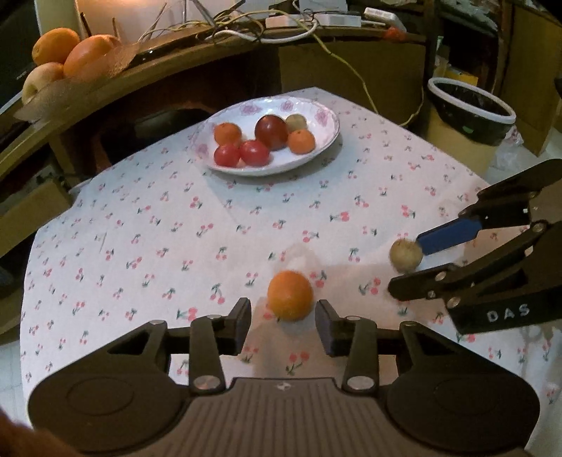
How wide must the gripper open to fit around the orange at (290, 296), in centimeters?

3.0 cm

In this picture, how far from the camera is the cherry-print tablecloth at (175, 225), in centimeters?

25.3 cm

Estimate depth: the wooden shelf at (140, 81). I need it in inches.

11.0 in

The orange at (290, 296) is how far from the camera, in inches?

6.2 in

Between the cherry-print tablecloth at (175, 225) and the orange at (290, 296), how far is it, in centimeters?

15.8 cm

